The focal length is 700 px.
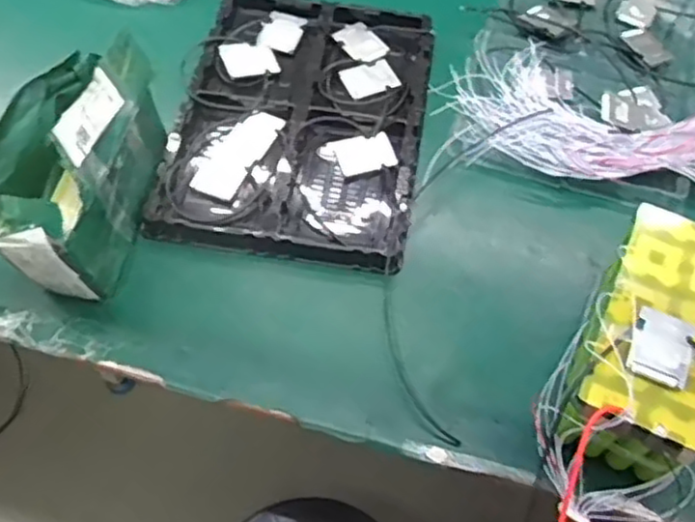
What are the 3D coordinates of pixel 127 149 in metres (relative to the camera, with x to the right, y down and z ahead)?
(-0.290, -0.148, 0.942)

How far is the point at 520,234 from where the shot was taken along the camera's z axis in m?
0.98

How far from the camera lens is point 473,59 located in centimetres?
110.9

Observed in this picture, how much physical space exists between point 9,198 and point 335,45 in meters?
0.57

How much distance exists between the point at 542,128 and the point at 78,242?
2.121 feet

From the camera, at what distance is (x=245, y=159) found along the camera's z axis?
1.01 metres

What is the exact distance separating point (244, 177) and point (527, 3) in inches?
25.00

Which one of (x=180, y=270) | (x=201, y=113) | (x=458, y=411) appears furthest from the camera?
(x=201, y=113)

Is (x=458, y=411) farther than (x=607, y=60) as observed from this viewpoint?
No

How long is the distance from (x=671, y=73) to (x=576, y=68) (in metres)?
0.16

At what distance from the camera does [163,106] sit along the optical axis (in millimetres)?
1022

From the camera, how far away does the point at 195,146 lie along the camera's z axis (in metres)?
1.02

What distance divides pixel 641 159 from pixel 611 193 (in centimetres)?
6.4

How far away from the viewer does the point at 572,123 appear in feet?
3.30

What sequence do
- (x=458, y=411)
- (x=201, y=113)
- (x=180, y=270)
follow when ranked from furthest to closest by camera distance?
(x=201, y=113), (x=180, y=270), (x=458, y=411)

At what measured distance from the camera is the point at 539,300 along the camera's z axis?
37.17 inches

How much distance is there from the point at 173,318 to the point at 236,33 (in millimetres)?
503

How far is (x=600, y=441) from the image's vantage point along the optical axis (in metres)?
0.77

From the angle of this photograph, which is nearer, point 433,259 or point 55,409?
point 433,259

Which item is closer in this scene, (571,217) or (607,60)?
(571,217)

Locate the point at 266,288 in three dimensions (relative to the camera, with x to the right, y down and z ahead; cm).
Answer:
(-10.6, 3.6, 93.0)

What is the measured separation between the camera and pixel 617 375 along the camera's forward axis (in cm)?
70.7

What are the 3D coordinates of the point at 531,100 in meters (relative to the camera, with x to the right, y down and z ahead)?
(0.280, -0.245, 1.057)
